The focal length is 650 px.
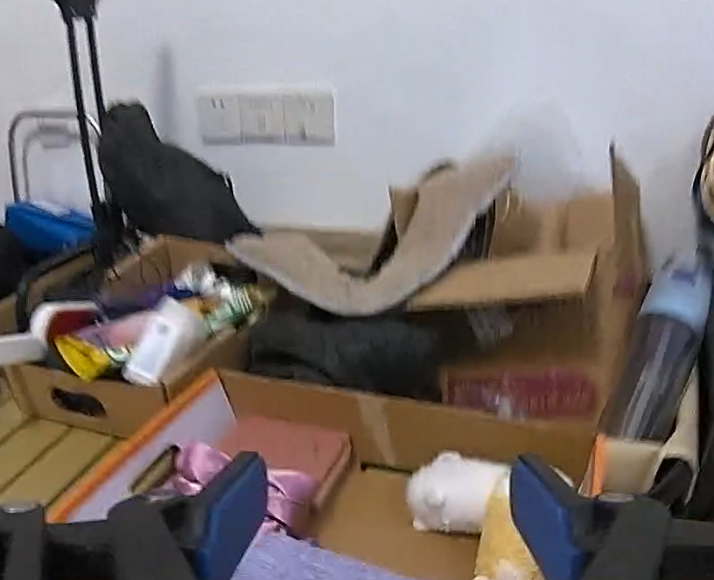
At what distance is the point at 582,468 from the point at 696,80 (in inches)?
25.03

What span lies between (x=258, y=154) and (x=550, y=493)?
1.030 m

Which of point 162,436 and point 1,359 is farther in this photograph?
point 1,359

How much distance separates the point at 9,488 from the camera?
0.498 metres

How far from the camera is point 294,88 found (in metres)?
1.013

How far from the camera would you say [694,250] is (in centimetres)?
87.5

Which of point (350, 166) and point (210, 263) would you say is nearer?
point (210, 263)

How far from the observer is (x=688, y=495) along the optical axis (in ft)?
1.496

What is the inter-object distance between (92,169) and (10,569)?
92.3 centimetres

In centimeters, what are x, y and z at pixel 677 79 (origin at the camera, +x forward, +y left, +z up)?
(80.2, -44.6, 30.1)

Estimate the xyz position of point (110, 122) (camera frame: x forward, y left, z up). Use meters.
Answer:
(0.899, 0.368, 0.250)

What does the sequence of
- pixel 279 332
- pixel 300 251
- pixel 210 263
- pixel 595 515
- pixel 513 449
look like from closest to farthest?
pixel 595 515, pixel 513 449, pixel 279 332, pixel 300 251, pixel 210 263

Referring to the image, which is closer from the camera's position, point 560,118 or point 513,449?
point 513,449

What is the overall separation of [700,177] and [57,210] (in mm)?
1146

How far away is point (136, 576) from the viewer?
0.071 metres

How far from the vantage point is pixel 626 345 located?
0.595 meters

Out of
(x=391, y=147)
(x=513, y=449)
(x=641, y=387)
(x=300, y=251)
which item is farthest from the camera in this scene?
(x=391, y=147)

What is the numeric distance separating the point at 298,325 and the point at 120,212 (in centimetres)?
47.9

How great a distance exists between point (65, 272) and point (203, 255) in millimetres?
204

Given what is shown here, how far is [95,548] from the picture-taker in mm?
82

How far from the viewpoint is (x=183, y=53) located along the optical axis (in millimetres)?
1054

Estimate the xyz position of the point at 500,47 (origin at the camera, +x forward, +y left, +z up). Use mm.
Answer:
(878, -204, 351)

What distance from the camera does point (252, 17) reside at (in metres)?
0.989
